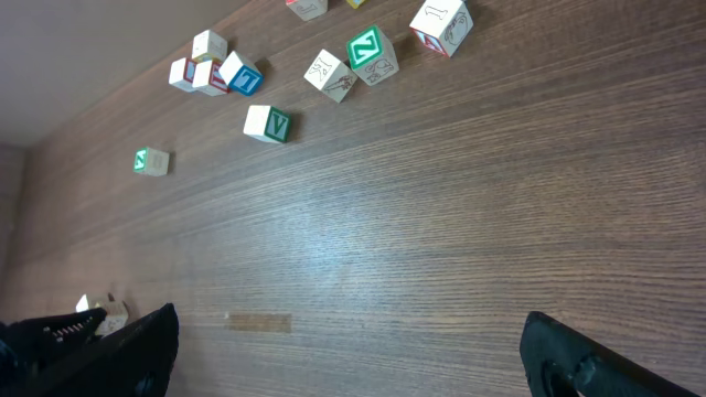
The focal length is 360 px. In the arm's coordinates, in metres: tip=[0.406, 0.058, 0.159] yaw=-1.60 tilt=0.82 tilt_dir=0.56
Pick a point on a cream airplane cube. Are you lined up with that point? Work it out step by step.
Cream airplane cube: at (329, 75)
Where the gripper would land if it went straight down: (481, 299)
Offset right in the picture ≈ -0.104 m
Offset up in the picture ≈ 0.181 m
Picture right, in the arm's axes = (cos(yaw), sin(yaw)) = (cos(-1.60), sin(-1.60)) = (-0.029, -1.000)
Picture up, in the arm's axes = (-sin(yaw), cos(yaw)) = (1.000, -0.029)
Move = offset right * picture right + offset up * picture up = -0.104 * (-0.029, -1.000) + 0.181 * (1.000, -0.029) = (0.184, 0.099) m
Target = tip + move = (0.406, 0.058) + (0.184, 0.099) = (0.590, 0.157) m
Distance to move = sqrt(0.184^2 + 0.099^2) = 0.209 m
Lined up (within 0.02 m)? 0.209 >= 0.02, so no
